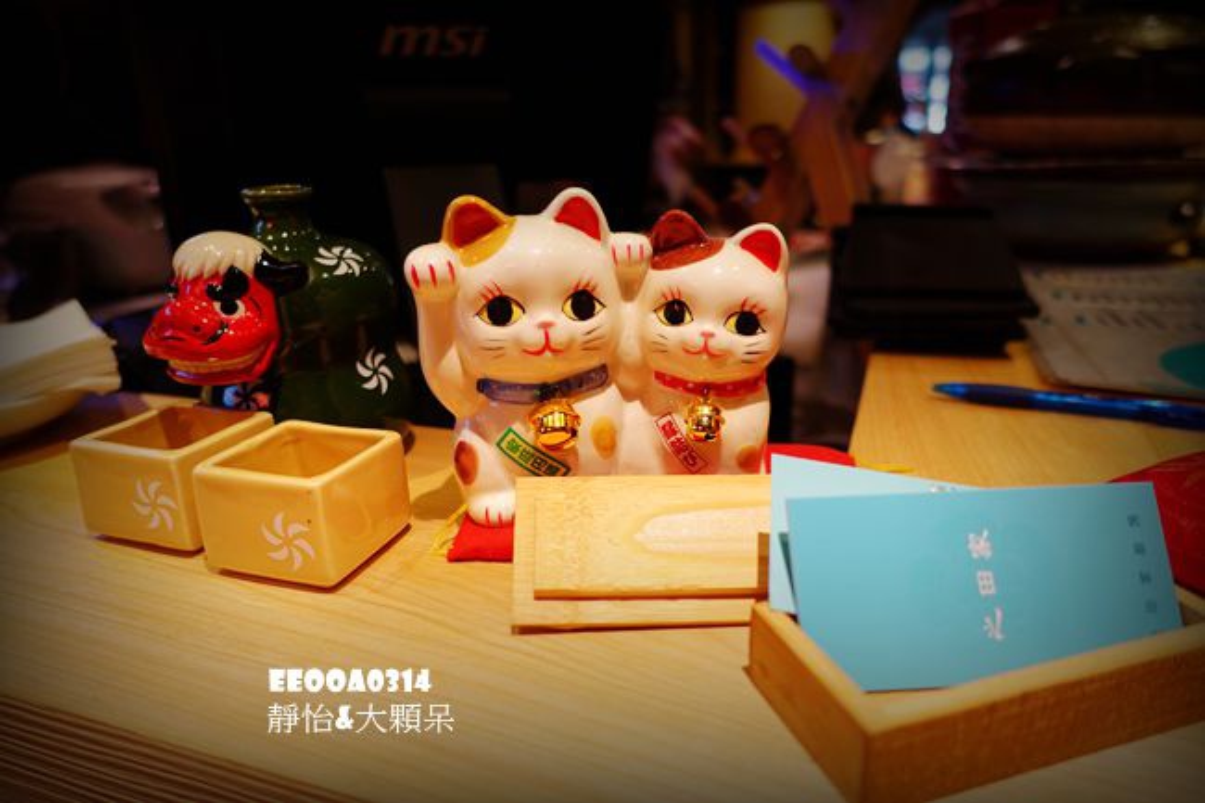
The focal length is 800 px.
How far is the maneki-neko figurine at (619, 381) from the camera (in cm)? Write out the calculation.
Endpoints: (404, 275), (788, 275)
Physical size ≈ 13.0 cm
Size in pixels = 788 − 404 = 384 px
Depth = focal length × physical size / size in pixels = 800 × 13.0 / 384 = 27.1 cm
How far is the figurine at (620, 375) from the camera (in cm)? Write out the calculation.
Endpoints: (403, 274), (788, 274)
Physical size ≈ 13.0 cm
Size in pixels = 788 − 403 = 385 px
Depth = focal length × physical size / size in pixels = 800 × 13.0 / 385 = 27.0 cm
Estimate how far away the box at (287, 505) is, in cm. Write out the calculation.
Endpoints: (195, 505), (410, 505)
Physical size ≈ 7.1 cm
Size in pixels = 410 − 195 = 215 px
Depth = focal length × physical size / size in pixels = 800 × 7.1 / 215 = 26.4 cm
